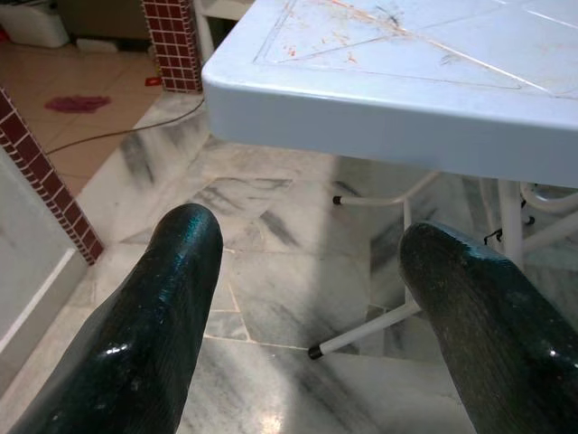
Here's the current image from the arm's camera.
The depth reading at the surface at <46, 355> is thirty-three inches.
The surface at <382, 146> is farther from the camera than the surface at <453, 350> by six inches.
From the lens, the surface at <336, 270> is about thirty-eight inches away.
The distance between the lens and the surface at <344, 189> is forty-six inches.
